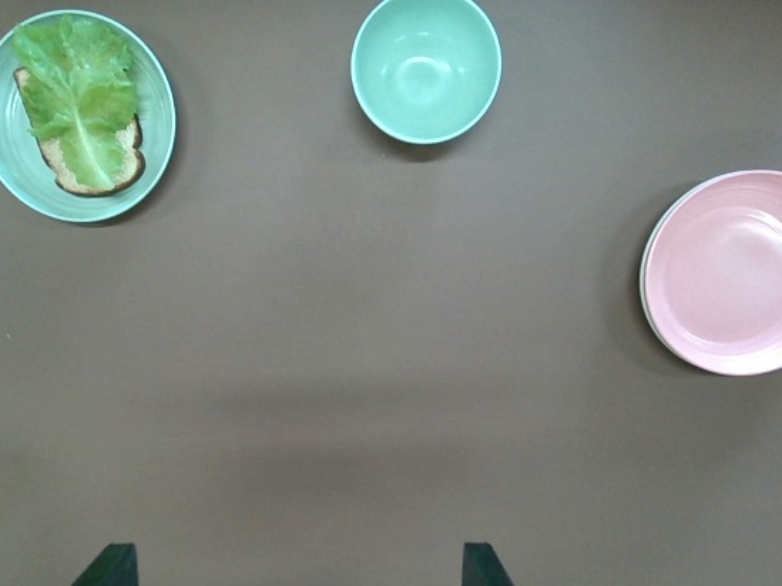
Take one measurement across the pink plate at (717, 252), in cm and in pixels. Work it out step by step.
Actual size ≈ 18.7 cm
Opposite edges: (714, 179), (714, 371)
Size in pixels = 371 − 179 = 192 px
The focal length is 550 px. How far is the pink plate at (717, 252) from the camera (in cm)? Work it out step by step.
Depth = focal length × actual size ÷ size in pixels = 550 × 18.7 ÷ 192 = 53.6 cm
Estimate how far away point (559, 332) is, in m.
0.573
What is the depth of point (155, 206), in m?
0.572
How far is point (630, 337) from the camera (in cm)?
57.1
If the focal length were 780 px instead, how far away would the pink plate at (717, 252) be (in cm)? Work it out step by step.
Depth = focal length × actual size ÷ size in pixels = 780 × 18.7 ÷ 192 = 76.0 cm
